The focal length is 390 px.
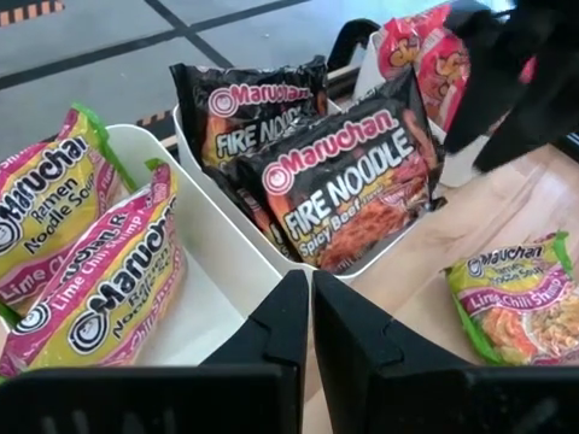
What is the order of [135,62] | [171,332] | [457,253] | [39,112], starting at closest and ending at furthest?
[171,332]
[457,253]
[39,112]
[135,62]

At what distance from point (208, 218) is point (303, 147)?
3.29 inches

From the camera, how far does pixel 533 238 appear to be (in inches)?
17.57

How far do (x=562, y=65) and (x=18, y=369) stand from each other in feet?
1.006

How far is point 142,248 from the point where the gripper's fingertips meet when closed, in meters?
0.123

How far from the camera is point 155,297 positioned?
0.225 m

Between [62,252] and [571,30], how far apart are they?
328 mm

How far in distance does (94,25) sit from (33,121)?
26.76 inches

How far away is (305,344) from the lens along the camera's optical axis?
67 millimetres

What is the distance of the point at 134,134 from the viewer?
284 mm

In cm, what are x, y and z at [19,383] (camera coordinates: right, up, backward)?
(-2.4, -1.5, -3.4)

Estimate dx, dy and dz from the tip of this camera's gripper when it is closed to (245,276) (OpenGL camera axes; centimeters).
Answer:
(-3.6, -2.2, -16.4)

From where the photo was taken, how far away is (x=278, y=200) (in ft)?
0.862

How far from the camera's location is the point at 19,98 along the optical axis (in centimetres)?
144.2

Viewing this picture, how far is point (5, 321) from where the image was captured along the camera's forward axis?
8.39 inches

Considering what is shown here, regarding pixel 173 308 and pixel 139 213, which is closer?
pixel 139 213

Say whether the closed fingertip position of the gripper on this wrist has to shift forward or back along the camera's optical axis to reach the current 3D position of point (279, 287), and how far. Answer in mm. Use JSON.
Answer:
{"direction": "back", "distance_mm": 18}

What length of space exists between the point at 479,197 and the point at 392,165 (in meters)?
0.234

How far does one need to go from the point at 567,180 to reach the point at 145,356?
0.556 metres

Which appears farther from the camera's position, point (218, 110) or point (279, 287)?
point (218, 110)

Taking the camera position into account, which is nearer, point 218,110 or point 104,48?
point 218,110

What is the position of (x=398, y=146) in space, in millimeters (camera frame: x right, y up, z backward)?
(79, 51, -288)

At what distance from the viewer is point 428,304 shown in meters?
0.359

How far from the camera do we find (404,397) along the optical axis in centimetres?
4.9

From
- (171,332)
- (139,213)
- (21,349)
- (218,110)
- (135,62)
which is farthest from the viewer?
(135,62)

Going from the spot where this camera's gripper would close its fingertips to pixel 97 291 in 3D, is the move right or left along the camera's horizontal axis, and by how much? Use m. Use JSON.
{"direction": "left", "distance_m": 0.096}

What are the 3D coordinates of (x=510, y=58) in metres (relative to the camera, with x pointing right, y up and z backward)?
(0.152, 0.109, -0.274)
